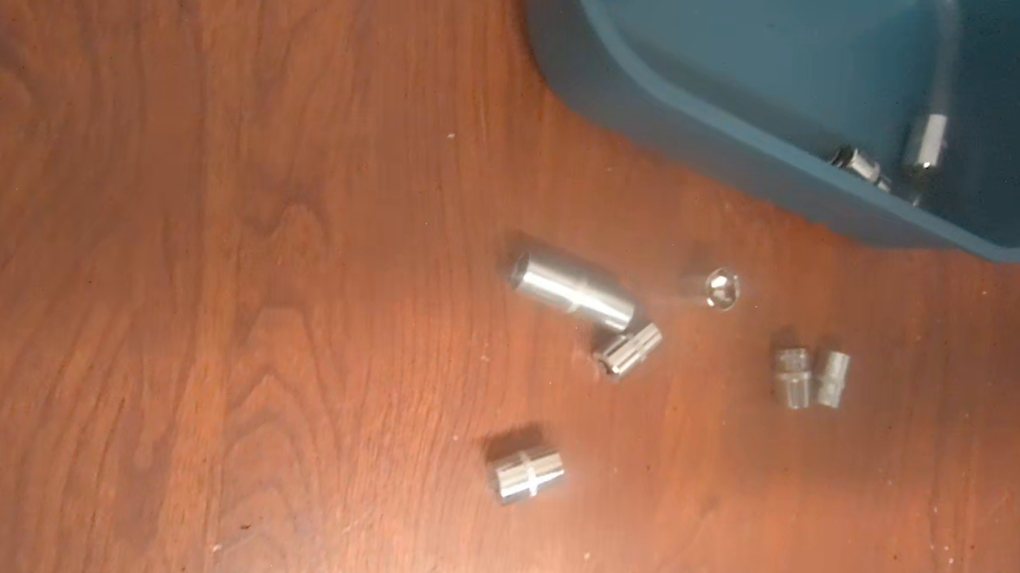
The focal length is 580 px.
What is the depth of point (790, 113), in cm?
27.2
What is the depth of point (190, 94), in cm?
19.4
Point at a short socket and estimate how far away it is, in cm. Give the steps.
Location: (533, 469)
Edge pixels: (493, 484), (562, 464)
Size in the image = √((562 - 493)² + (484 - 464)²) = 72 px
Actual size ≈ 2.7 cm
Depth = focal length · actual size / size in the image = 580 · 2.7 / 72 = 21.8 cm
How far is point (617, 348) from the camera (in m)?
0.235
